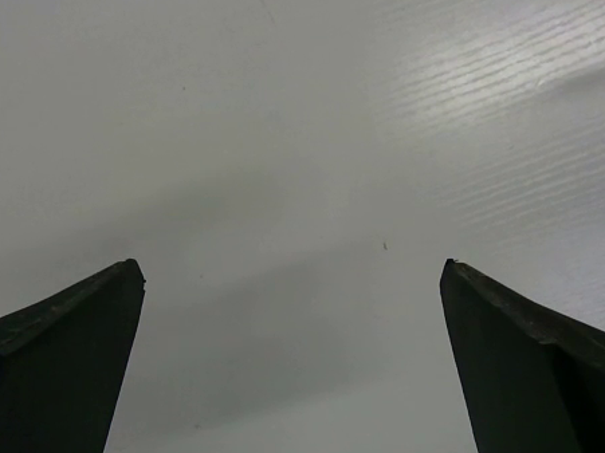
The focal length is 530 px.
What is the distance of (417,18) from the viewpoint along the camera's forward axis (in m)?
0.257

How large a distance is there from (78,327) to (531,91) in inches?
9.26

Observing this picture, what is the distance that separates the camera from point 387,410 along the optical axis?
290mm

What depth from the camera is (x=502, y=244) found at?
0.886 ft

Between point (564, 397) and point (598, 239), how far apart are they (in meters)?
0.220

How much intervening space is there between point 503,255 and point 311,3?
16.2 cm

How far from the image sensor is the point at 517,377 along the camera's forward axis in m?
0.096

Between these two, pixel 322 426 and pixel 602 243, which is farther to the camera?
pixel 322 426

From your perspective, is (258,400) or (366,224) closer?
(366,224)

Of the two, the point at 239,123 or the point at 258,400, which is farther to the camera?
the point at 258,400

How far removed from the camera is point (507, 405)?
0.331ft

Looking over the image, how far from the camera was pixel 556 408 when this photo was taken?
8.0 cm

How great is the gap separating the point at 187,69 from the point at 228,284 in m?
0.116

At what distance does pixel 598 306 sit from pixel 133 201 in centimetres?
25.2

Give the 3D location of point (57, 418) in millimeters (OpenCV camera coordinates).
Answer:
(-48, 37, 104)

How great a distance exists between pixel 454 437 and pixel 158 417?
165mm

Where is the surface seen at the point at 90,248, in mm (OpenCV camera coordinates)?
(-116, 12, 291)

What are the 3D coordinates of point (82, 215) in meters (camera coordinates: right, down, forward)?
(-0.120, -0.006, 0.288)

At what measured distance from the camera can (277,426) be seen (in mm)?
297

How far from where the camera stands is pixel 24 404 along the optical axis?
92 mm

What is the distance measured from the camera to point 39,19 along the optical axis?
27.4 cm
